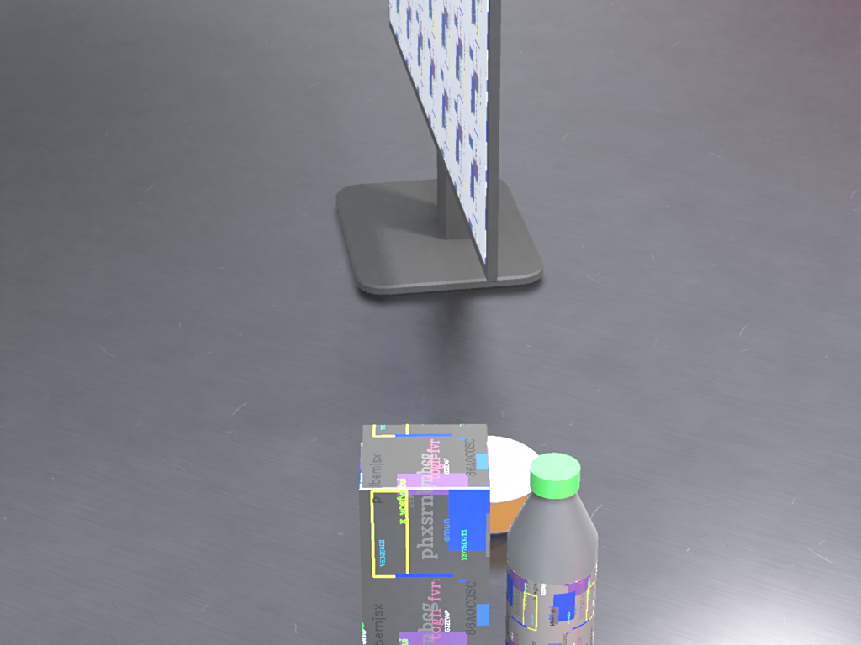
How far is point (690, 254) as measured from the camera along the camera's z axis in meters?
1.746

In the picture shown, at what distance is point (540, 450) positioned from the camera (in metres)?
1.456

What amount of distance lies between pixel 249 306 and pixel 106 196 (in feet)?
0.919

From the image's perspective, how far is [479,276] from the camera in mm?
1688

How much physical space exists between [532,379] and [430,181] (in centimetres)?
37.5

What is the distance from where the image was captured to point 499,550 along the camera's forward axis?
134.2 centimetres

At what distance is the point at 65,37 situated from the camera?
88.78 inches

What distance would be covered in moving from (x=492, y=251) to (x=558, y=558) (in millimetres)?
384

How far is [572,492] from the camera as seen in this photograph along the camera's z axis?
1131 mm

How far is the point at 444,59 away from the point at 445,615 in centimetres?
64.5

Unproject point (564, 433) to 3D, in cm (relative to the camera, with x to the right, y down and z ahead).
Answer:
(10.4, 8.6, 147.7)

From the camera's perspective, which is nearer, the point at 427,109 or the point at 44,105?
the point at 427,109

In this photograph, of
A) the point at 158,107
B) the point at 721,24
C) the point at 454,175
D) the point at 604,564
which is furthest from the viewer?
the point at 721,24

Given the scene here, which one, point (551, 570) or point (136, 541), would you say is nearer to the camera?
point (551, 570)

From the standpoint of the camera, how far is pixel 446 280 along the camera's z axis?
1.681 metres

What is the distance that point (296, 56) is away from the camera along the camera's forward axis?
86.43 inches

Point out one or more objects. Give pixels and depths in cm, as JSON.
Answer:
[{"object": "bottle", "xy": [551, 560], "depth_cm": 113.6}]

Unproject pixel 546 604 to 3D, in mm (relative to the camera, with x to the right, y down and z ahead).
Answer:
(70, 171, 1151)
